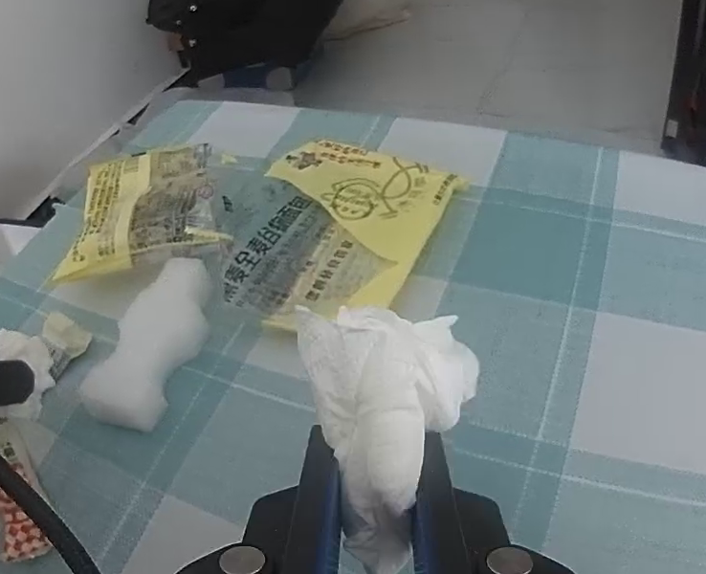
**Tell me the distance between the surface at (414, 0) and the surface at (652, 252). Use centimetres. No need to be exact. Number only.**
167

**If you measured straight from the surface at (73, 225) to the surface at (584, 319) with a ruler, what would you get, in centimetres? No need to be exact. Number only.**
32

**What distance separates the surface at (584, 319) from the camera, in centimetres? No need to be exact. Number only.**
25

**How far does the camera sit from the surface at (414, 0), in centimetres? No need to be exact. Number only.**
169

